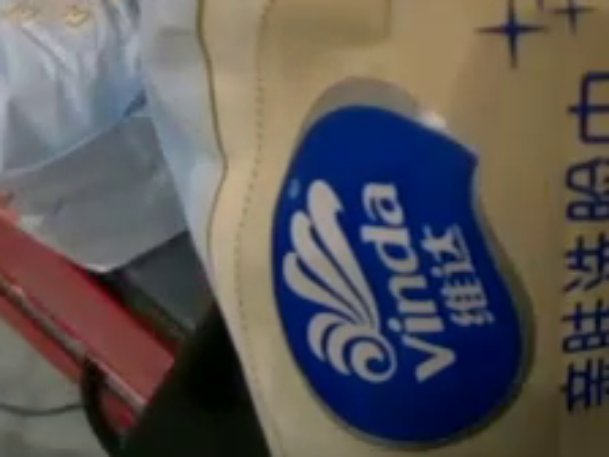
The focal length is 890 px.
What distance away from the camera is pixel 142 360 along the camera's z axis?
34.9 centimetres

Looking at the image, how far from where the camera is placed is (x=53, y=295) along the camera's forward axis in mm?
360

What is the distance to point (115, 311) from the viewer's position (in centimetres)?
34.7

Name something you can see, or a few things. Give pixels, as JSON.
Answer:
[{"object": "bag", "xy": [580, 121]}]

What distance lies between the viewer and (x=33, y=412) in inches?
48.68

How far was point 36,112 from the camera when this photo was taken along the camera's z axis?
25.7 cm

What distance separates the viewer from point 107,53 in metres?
0.261

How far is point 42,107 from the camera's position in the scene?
0.257 m

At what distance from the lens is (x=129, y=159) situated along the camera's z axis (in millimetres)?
280
